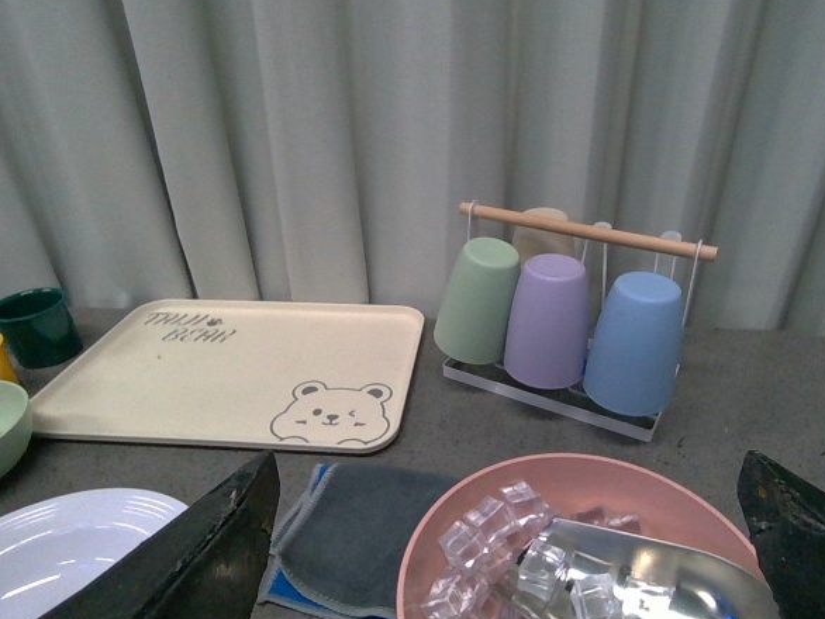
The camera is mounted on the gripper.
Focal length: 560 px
gripper pushed 30 centimetres where it points... still short of the plate located at <61, 542>? Yes or no?

no

Left of the end effector or right of it, where's the plate located at <61, 542>?

left

